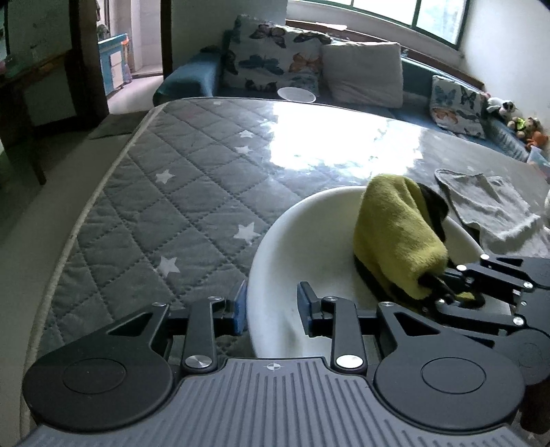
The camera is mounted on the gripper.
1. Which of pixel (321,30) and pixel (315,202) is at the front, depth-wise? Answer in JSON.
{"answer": "pixel (315,202)"}
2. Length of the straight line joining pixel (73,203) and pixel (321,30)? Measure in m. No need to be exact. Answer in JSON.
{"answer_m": 2.0}
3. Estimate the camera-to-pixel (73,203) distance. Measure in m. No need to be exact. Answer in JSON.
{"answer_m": 1.1}
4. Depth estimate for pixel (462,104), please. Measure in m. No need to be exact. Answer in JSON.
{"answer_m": 1.4}
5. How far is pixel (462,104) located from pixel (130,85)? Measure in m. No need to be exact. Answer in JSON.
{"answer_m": 3.5}
